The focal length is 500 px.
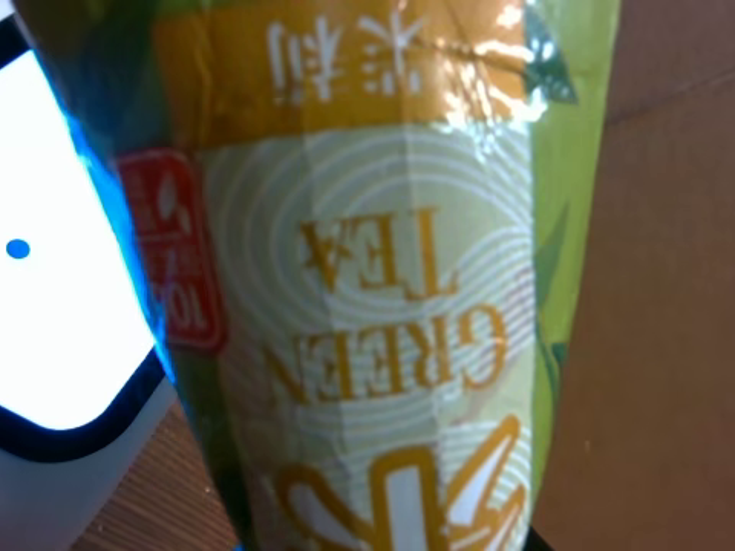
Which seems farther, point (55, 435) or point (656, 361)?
point (656, 361)

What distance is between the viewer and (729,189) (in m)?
0.194

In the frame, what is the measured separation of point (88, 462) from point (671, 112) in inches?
8.43

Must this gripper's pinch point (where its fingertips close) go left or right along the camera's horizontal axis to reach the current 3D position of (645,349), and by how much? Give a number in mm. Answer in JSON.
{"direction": "right", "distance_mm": 143}

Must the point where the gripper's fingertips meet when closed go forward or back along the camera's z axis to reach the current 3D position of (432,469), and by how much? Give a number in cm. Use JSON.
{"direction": "back", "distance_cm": 4.0}

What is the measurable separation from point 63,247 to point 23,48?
0.043 meters

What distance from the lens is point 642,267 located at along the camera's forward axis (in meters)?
0.224

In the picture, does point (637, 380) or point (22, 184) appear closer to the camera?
point (22, 184)

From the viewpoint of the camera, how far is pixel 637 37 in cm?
16.6

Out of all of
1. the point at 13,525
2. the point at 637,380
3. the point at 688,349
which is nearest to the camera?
the point at 13,525

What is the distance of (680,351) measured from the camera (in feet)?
0.828

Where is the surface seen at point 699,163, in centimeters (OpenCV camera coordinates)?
(13.2, -4.5, 18.9)

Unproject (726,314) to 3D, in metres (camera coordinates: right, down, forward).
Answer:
(0.176, 0.019, 0.232)

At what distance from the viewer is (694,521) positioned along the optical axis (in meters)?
0.351

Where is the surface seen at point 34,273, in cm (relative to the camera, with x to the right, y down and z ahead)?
(-7.0, 0.0, 10.7)

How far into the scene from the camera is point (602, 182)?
0.664 ft

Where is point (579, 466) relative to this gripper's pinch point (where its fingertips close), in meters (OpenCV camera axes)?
(0.141, 0.096, 0.237)

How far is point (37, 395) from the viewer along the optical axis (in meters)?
0.105

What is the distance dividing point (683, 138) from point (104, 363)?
0.682 ft

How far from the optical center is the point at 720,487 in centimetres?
32.0

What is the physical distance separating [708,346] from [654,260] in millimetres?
67

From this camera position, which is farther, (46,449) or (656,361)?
(656,361)

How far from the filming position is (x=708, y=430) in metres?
0.287

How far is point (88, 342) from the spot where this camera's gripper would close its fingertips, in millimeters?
72

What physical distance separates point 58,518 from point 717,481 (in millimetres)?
375

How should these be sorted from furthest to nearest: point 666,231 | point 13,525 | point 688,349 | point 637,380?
point 637,380, point 688,349, point 666,231, point 13,525

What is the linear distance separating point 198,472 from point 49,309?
11.9cm
